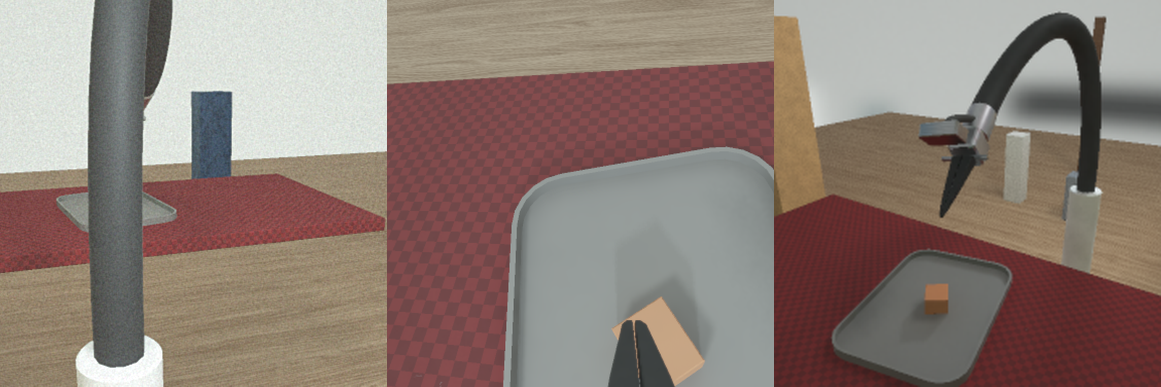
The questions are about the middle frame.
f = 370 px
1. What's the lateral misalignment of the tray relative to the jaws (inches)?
right 2.7 inches
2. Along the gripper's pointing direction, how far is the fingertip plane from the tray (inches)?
5.5 inches
